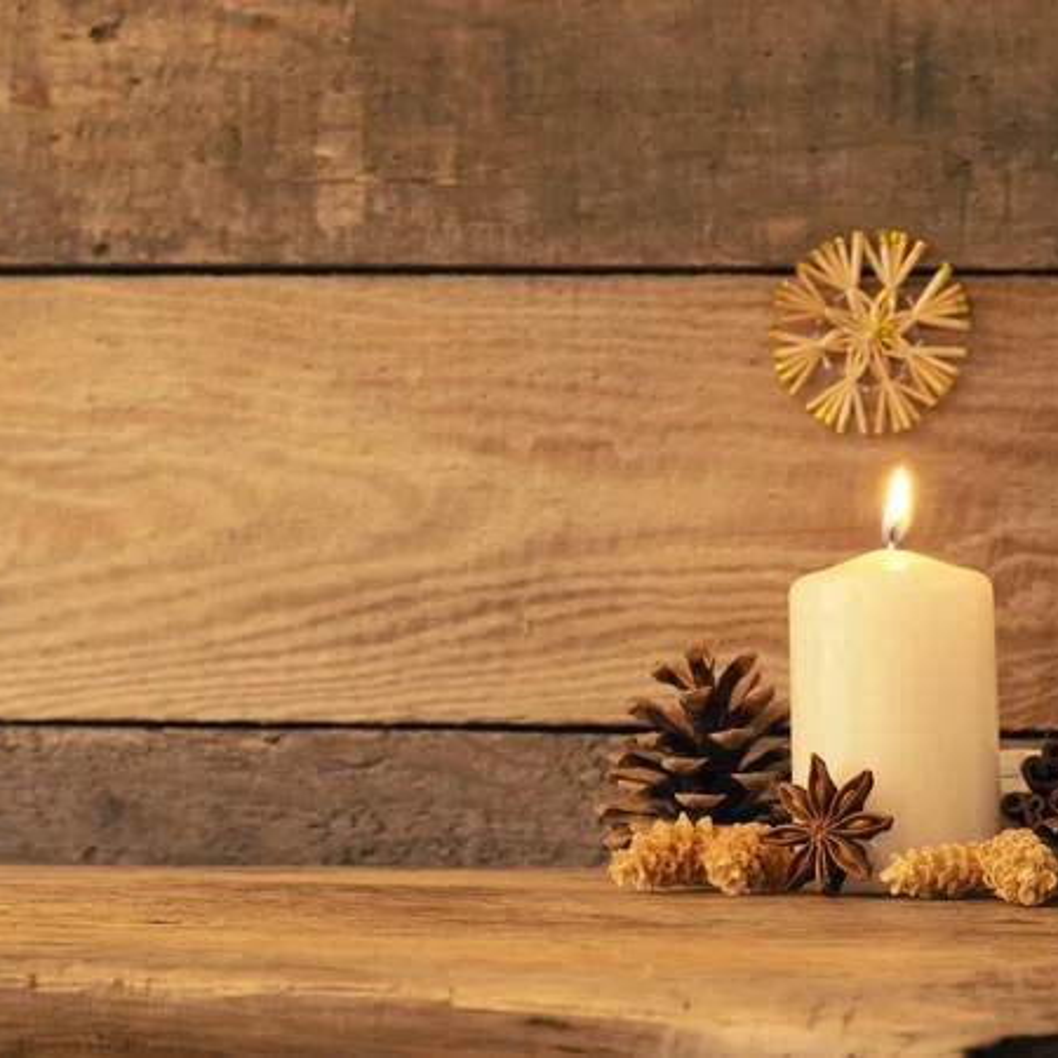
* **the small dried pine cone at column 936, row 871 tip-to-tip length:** 25 mm
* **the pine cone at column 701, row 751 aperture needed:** 52 mm
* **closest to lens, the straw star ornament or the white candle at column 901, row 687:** the white candle
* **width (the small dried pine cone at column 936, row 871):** 12 mm
